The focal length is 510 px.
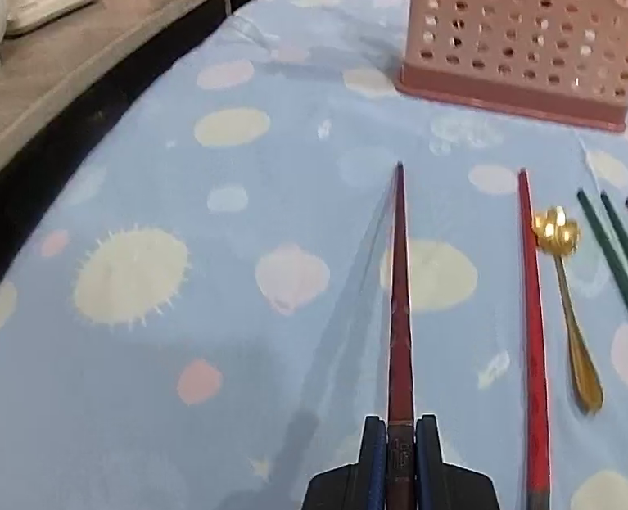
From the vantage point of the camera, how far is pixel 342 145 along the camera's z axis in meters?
0.313

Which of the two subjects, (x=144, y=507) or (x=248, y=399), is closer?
(x=144, y=507)

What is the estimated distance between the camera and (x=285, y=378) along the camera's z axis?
19.7cm

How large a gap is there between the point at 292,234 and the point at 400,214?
0.189 feet

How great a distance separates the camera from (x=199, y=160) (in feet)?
1.021

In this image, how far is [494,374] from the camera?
0.628ft

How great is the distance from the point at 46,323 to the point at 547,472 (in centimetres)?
23.4

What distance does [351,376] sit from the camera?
195 mm

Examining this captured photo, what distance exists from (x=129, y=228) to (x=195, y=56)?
0.807ft

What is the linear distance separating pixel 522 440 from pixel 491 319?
0.196 feet

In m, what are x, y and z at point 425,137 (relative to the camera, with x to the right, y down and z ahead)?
(0.071, -0.078, 0.318)

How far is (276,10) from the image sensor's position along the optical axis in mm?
530

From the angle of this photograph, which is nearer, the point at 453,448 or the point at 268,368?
the point at 453,448

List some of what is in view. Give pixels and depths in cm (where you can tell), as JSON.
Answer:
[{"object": "dark red chopstick", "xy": [397, 309]}, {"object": "pink holder", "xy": [526, 22], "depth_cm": 30.1}]

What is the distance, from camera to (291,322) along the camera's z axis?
21.7 centimetres

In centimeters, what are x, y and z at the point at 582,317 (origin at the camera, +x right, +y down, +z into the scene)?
(12.4, 2.8, 21.0)

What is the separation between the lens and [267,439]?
0.584ft

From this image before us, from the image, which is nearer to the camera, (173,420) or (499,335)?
(173,420)
